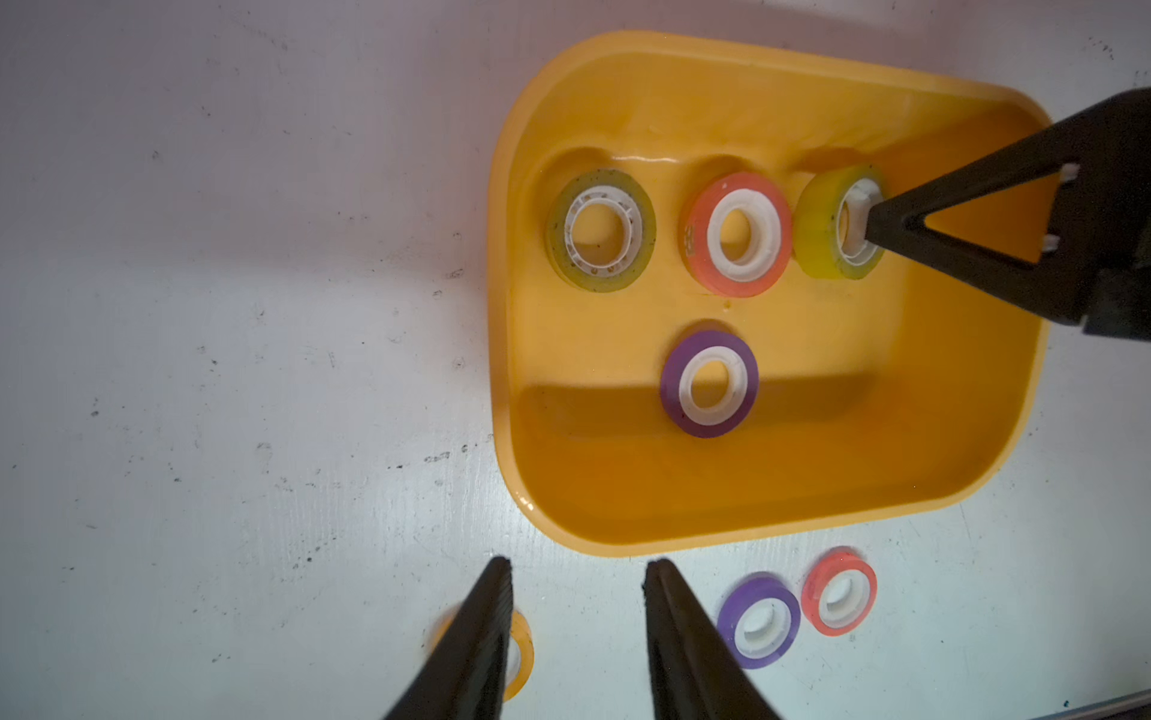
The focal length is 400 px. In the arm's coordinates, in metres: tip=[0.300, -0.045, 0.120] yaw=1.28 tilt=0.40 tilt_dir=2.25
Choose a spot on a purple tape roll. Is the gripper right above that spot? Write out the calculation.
Purple tape roll: at (713, 346)
Going straight down, the gripper lands at: (542, 482)
Error right in the picture ~ 0.096 m
Error up in the picture ~ 0.038 m
Picture right, in the arm's axes = (cos(yaw), sin(yaw)) = (cos(1.28), sin(1.28)) = (0.287, 0.958)
Picture up, in the arm's axes = (-sin(yaw), cos(yaw)) = (-0.958, 0.287)
Move = error right * picture right + error up * picture up = 0.096 * (0.287, 0.958) + 0.038 * (-0.958, 0.287) = (-0.009, 0.103) m
Goal = tip + move = (0.300, -0.045) + (-0.009, 0.103) = (0.291, 0.058) m
Distance to move = sqrt((-0.009)**2 + 0.103**2) = 0.103 m
Lined up (within 0.02 m)? 0.103 >= 0.02, so no
